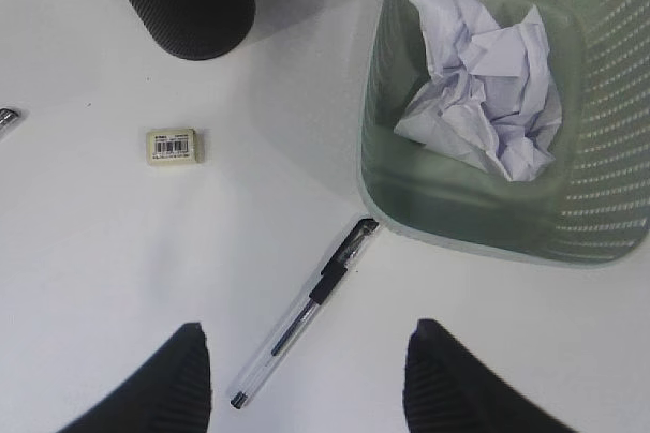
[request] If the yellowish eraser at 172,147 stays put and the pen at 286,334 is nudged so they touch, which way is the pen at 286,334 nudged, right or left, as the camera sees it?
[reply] left
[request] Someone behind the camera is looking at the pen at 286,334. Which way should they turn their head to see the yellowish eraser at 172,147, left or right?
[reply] left
